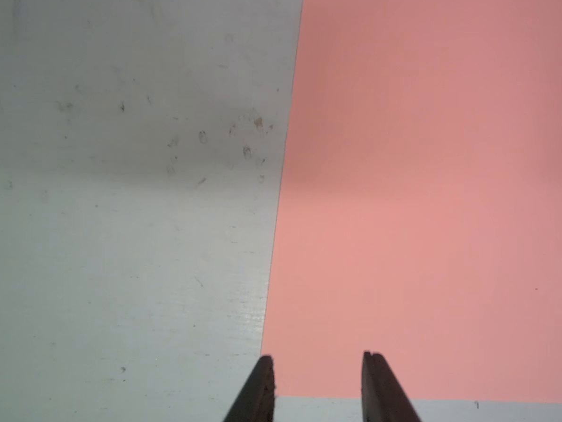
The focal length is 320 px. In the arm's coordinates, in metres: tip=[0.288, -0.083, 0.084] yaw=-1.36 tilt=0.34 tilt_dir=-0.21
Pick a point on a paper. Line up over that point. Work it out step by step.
Paper: pixel (486, 28)
Where the gripper would land: (302, 266)
Offset right in the image ≈ 0.099 m
Offset up in the image ≈ 0.117 m
Image right, in the arm's axes = (cos(yaw), sin(yaw)) = (cos(-1.36), sin(-1.36)) = (0.209, -0.978)
Image up, in the arm's axes = (-sin(yaw), cos(yaw)) = (0.978, 0.209)
Move = offset right × image right + offset up × image up = 0.099 × (0.209, -0.978) + 0.117 × (0.978, 0.209) = (0.135, -0.072) m
Goal = tip + move = (0.288, -0.083) + (0.135, -0.072) = (0.423, -0.155) m
Distance to move = √(0.135² + (-0.072)²) = 0.153 m
Lined up already (within 0.02 m)? 0.153 ≥ 0.02, so no
